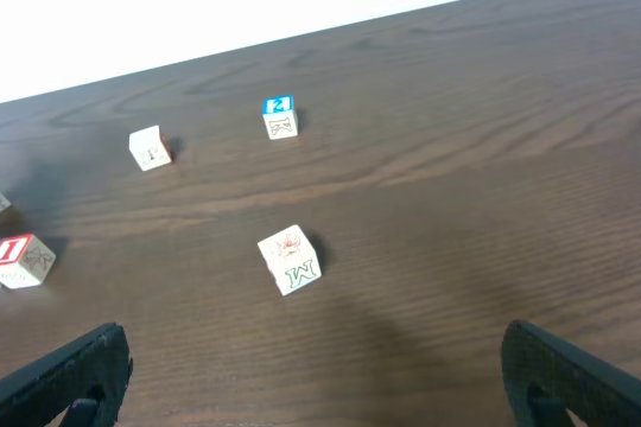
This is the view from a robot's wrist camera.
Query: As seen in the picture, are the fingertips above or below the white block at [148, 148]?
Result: below
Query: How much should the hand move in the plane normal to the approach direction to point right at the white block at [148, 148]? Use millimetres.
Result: left 160 mm, down 29 mm
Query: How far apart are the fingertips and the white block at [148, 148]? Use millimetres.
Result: 336 mm
